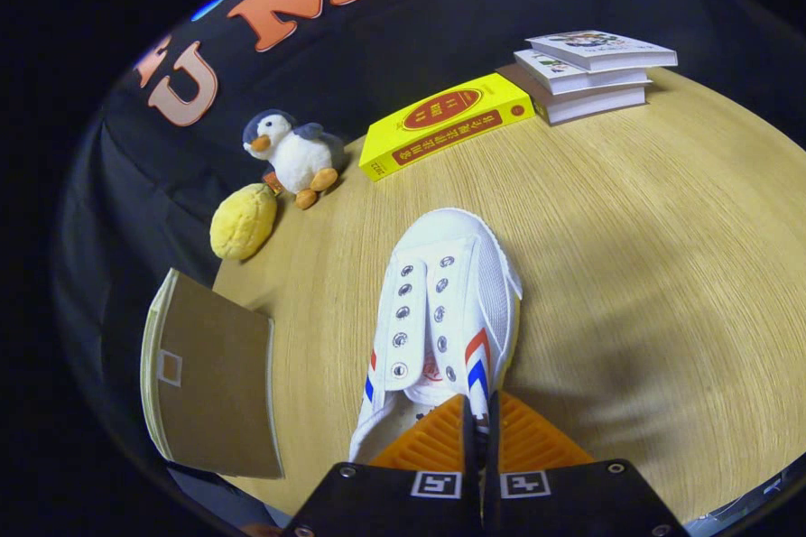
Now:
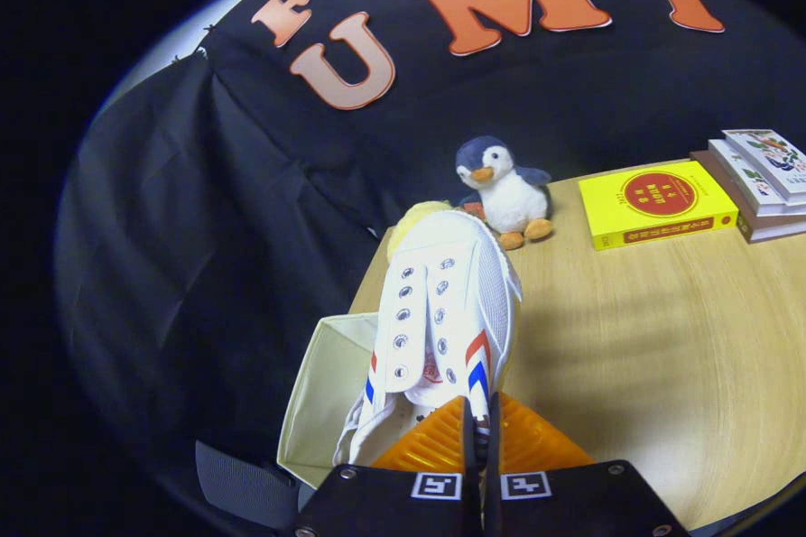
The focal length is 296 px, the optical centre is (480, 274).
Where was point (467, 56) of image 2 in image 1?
[271, 49]
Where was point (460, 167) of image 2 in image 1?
[245, 143]
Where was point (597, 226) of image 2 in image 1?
[366, 156]
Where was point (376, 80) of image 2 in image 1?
[205, 93]
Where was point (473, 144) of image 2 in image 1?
[253, 120]
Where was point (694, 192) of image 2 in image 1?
[479, 96]
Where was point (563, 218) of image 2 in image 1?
[353, 164]
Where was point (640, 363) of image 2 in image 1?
hidden
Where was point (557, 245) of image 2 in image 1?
[344, 190]
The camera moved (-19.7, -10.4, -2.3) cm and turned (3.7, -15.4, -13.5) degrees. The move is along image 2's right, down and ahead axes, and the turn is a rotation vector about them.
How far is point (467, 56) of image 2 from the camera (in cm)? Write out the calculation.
Same point in image 1: (271, 49)
Lens distortion: too large to triangulate
Depth by eye ~ 47.8 cm
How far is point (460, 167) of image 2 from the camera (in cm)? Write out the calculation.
Same point in image 1: (245, 143)
Lens distortion: too large to triangulate
Depth by eye ~ 46.6 cm
